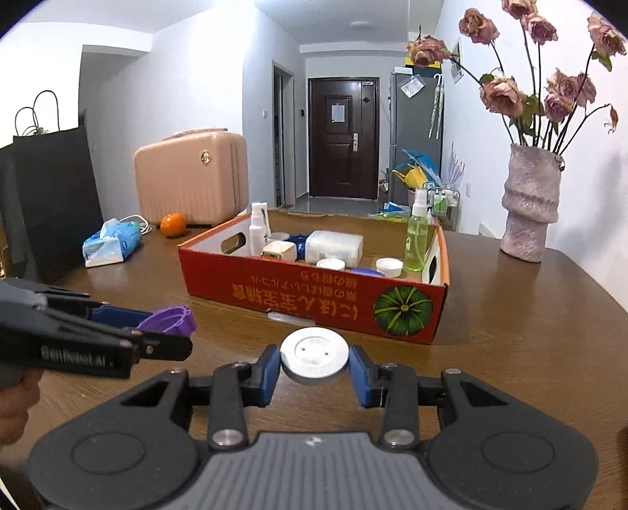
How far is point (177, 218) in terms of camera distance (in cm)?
60.4

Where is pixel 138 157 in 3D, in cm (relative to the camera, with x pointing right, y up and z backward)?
(-46.3, 32.8, -61.0)

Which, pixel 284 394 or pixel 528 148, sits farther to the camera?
pixel 528 148

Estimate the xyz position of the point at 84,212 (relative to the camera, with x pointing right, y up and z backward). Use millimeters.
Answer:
(-534, 163, -503)

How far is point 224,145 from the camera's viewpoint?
58.7 cm

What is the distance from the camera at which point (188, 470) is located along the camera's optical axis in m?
0.043

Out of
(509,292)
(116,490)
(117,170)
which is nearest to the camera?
(116,490)

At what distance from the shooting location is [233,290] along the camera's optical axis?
0.334 meters

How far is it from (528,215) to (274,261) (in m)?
0.489

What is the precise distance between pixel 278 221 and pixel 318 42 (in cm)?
456.4

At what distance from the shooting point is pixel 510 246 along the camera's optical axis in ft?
1.656

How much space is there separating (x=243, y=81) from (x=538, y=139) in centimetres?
280.2

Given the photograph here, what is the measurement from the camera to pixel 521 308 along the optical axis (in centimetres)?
33.1

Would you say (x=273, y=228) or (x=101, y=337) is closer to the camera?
(x=101, y=337)

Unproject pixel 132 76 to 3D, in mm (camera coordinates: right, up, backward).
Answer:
(-2241, 2526, -2361)

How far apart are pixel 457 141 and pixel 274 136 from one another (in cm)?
233.3

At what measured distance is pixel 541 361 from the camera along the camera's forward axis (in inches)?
9.30

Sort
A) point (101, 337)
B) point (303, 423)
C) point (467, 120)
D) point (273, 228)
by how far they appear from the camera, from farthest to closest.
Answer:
point (467, 120) > point (273, 228) > point (303, 423) > point (101, 337)

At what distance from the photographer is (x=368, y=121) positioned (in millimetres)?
4059

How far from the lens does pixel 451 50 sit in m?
1.594

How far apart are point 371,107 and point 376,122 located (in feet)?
0.857

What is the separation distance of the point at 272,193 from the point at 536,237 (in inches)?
133.04

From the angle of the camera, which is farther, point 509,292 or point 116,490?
point 509,292
